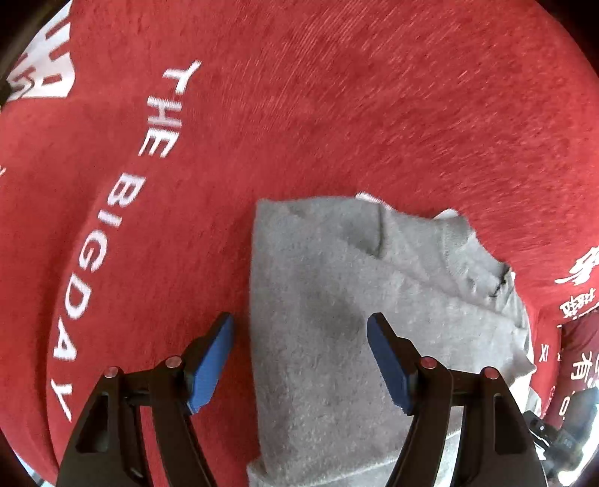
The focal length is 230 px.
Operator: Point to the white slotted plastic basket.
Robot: not in view
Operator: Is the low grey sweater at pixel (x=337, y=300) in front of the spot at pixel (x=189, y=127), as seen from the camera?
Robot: yes
